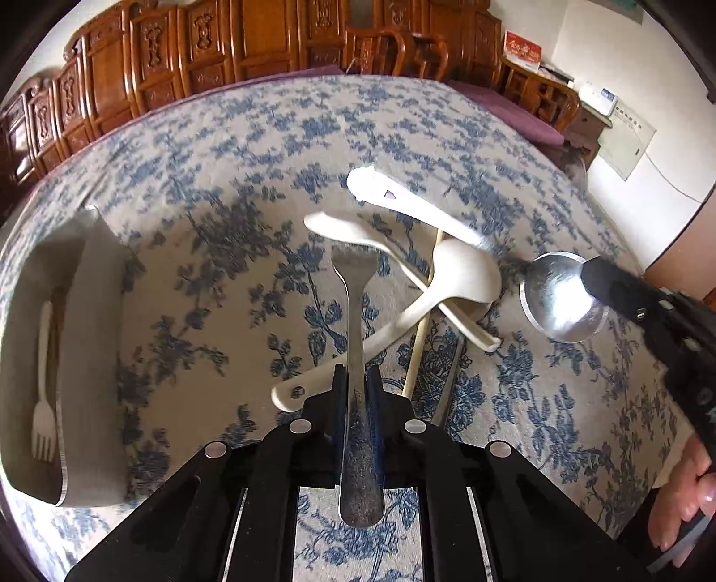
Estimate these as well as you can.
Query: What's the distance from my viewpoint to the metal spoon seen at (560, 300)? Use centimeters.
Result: 11.1 cm
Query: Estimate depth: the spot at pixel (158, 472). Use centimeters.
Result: 10.2 cm
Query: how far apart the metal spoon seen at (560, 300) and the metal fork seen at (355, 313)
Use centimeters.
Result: 10.7 cm
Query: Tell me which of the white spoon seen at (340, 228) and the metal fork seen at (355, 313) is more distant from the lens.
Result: the white spoon
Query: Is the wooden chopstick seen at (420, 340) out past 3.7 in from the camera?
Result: yes
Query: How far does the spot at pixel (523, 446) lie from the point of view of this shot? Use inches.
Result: 4.9 in
